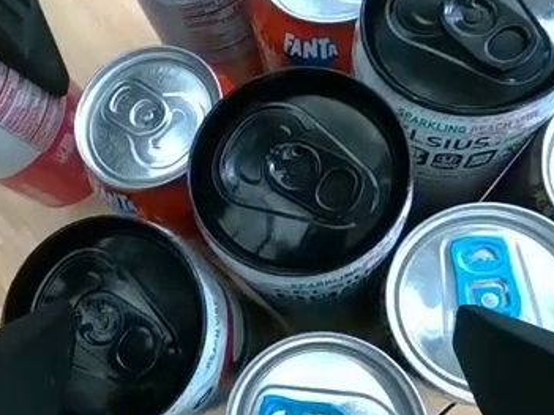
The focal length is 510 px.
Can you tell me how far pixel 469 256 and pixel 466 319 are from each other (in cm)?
3.7

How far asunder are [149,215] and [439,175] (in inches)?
3.78

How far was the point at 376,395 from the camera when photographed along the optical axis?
0.13 metres

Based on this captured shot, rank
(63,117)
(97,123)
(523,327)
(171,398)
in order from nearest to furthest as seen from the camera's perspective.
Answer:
(523,327) < (171,398) < (97,123) < (63,117)

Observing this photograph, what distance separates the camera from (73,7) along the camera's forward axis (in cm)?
35.0

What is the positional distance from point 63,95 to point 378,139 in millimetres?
154

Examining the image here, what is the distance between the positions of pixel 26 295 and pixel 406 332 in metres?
0.10

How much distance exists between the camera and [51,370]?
8.7 centimetres

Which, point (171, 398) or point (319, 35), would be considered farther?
point (319, 35)

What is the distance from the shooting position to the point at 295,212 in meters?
0.13

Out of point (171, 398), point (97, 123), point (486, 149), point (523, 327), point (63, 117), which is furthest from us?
point (63, 117)

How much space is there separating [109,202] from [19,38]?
0.07 metres

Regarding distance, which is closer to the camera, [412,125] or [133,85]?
[412,125]

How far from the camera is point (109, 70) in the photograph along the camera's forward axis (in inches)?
7.27

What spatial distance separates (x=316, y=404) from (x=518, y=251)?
0.07 m

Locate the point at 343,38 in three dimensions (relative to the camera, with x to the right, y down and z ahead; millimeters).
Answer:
(22, -57, 181)

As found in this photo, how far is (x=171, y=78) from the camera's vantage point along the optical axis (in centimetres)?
18.1

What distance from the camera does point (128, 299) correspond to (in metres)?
0.12

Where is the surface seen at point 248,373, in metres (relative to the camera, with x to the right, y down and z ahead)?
(-0.008, 0.045, 0.135)

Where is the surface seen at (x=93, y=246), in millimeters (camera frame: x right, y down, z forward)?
(-48, 10, 129)

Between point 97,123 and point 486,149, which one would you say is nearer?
point 486,149

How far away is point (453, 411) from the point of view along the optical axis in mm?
288

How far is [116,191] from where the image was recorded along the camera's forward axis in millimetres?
173
